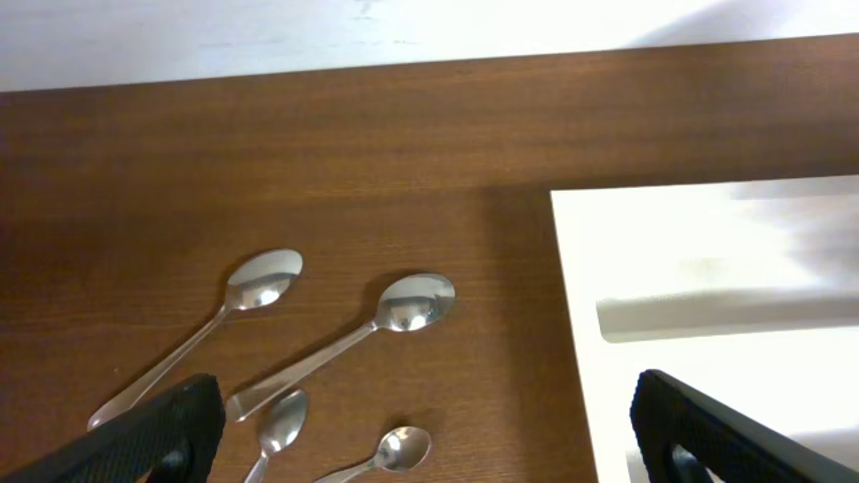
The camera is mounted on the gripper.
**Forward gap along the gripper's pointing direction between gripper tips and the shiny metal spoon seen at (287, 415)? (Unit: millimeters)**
About 151 mm.

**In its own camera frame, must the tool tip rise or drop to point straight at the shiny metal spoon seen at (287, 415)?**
Down.

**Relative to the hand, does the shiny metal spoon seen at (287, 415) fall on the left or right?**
Left.

